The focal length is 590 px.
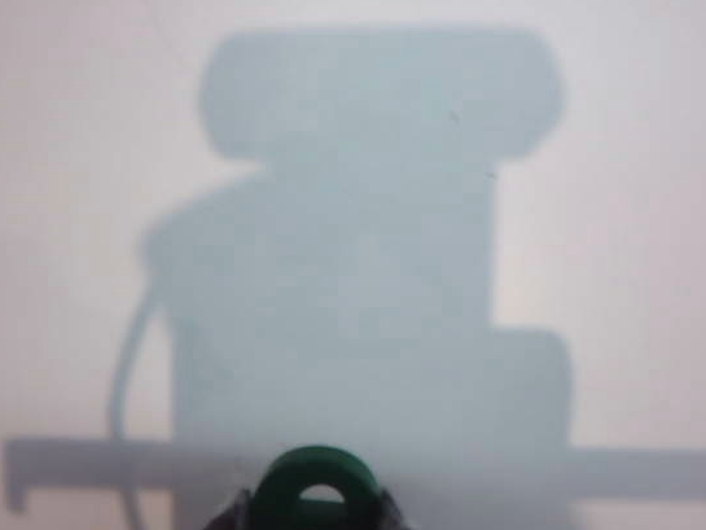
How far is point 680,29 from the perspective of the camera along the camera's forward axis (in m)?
0.131

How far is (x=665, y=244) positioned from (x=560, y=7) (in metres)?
0.059

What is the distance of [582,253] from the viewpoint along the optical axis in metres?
0.137

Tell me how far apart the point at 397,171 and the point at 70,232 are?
0.261ft

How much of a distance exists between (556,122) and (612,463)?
0.082 meters

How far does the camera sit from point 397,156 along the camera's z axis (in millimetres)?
138

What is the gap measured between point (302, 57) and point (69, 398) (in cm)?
10.0

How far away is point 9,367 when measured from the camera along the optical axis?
0.148 metres

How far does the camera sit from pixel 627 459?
140 mm

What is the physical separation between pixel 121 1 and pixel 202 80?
26 millimetres

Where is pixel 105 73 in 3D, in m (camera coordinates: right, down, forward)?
(-0.058, -0.045, 0.141)

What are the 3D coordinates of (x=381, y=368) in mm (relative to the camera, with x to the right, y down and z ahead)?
(7, 25, 142)

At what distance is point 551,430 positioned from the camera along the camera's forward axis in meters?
0.141

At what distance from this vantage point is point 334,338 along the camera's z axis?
0.466ft

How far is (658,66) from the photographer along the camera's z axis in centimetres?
13.2

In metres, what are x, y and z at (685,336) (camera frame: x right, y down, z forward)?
(0.078, 0.017, 0.137)

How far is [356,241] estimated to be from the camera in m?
0.140

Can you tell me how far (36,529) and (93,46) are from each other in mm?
120
